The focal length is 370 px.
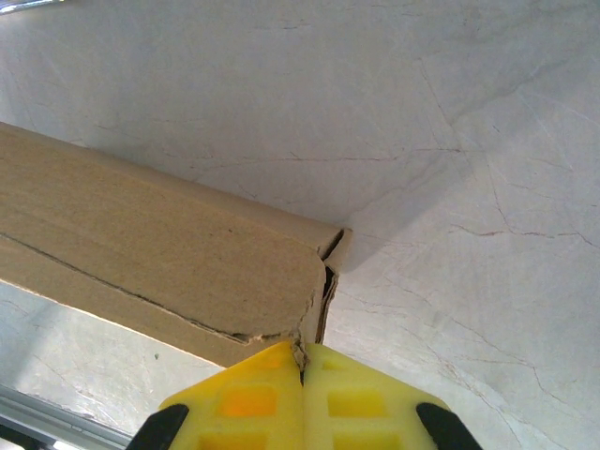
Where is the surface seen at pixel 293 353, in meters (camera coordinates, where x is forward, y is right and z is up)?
(0.083, 0.000, -0.029)

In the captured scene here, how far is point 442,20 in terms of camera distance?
207mm

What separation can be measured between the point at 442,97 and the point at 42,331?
1.172ft

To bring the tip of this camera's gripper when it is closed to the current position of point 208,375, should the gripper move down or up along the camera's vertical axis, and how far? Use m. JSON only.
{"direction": "down", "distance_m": 0.079}

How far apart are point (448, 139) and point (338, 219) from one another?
0.08 meters

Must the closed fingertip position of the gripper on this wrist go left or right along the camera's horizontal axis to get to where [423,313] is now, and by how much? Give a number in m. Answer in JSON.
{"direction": "right", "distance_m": 0.081}

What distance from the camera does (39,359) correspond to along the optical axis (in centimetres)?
31.7

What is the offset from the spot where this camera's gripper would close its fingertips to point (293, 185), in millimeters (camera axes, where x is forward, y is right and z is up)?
(149, -3, 62)

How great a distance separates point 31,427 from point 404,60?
0.43 m

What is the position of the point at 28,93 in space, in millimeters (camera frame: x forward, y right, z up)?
(275, -202, 100)

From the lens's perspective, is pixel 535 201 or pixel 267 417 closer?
pixel 267 417

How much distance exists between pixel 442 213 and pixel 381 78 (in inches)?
3.52

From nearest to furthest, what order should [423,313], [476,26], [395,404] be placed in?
[395,404]
[476,26]
[423,313]

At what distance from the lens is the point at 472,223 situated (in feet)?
0.73

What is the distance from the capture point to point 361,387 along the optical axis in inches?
2.77

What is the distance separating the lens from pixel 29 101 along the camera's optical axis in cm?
27.6

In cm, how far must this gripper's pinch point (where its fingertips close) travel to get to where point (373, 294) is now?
15.8

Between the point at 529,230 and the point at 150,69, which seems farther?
the point at 150,69

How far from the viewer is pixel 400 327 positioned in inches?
9.51

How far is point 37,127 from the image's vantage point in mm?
279

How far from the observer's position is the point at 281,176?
243 millimetres

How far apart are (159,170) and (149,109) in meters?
0.04

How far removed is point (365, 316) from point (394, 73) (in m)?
0.15

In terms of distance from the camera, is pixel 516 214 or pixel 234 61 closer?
pixel 516 214

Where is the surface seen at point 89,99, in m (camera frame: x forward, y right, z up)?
(0.265, -0.149, 0.092)

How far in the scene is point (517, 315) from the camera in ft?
0.74

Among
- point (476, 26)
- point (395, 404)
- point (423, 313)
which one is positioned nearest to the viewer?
point (395, 404)
